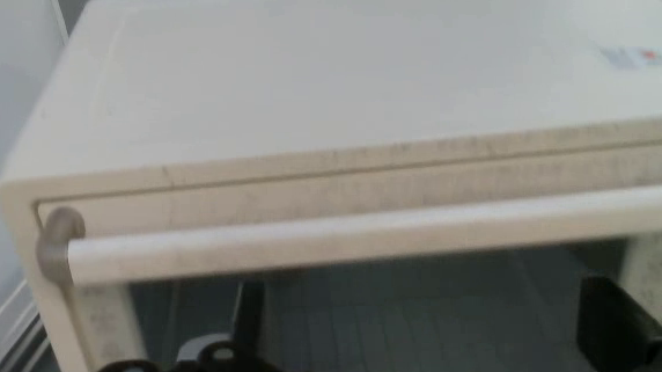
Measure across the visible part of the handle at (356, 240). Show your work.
True span ≈ 2.4 cm
Endpoints: (354, 215), (358, 260)
Span in pixels = √((358 − 354)² + (260 − 215)²) = 45 px
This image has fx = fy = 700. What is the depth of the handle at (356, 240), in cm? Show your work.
Distance from the camera = focal length × true span / span in pixels = 700 × 2.4 / 45 = 37.3 cm
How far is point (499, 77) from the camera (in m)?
0.445
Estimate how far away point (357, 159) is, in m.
0.395
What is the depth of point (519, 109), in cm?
41.0
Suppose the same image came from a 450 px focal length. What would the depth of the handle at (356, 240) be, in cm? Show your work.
Distance from the camera = focal length × true span / span in pixels = 450 × 2.4 / 45 = 24.0 cm
